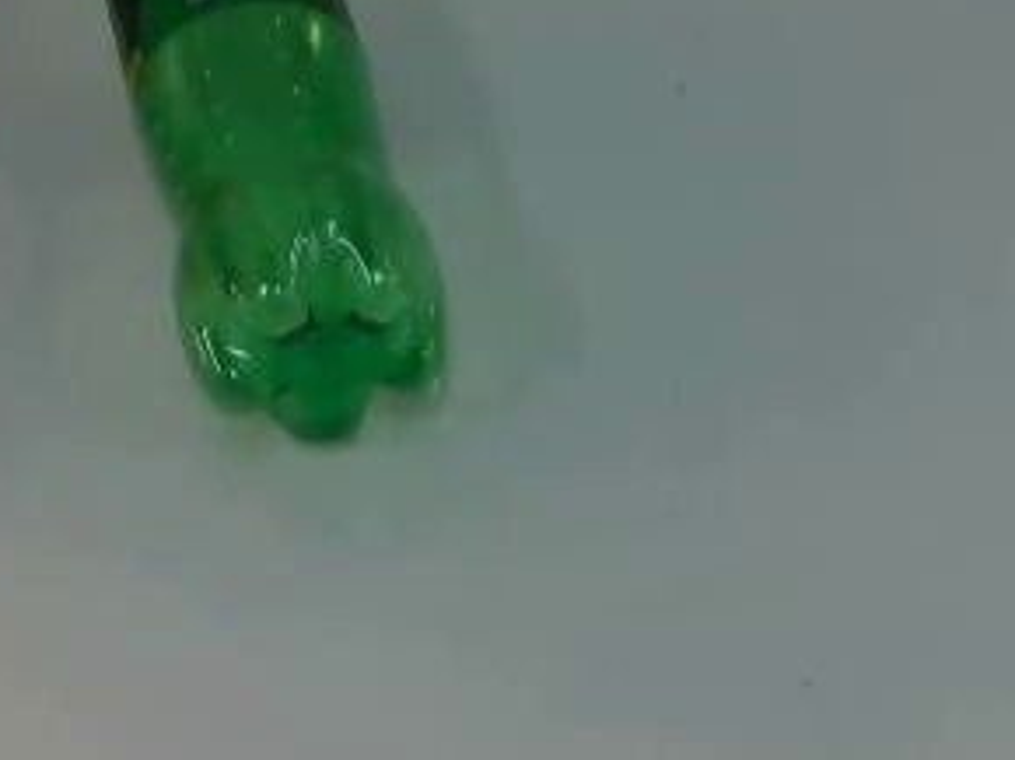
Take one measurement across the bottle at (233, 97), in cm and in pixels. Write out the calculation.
Real size: about 5.6 cm
Edge pixels: (141, 125), (362, 59)
Size in pixels = sqrt((362 - 141)^2 + (125 - 59)^2) = 231 px
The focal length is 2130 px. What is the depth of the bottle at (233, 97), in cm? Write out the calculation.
Distance = focal length * real size / size in pixels = 2130 * 5.6 / 231 = 51.6 cm
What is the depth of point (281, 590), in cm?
47.7
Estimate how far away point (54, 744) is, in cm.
45.2
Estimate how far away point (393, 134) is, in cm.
57.3
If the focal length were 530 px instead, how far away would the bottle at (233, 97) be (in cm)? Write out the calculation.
Distance = focal length * real size / size in pixels = 530 * 5.6 / 231 = 12.8 cm
